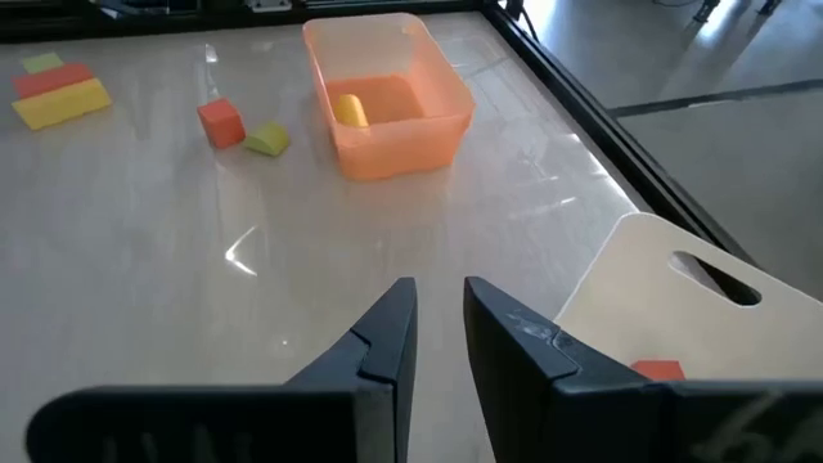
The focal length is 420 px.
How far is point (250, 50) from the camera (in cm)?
49.8
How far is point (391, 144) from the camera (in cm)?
35.1
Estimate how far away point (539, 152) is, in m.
0.43
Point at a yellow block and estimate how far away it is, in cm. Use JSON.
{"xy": [64, 103], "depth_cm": 39.1}
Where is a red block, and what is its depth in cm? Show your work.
Location: (221, 121)
Edge pixels: (214, 102), (230, 144)
Span in pixels = sqrt((230 - 214)^2 + (144 - 102)^2) = 45 px
Physical span ≈ 4.0 cm
Distance from the camera = focal length * physical span / span in pixels = 420 * 4.0 / 45 = 37.3 cm
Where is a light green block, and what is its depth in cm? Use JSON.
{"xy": [44, 62], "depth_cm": 40.9}
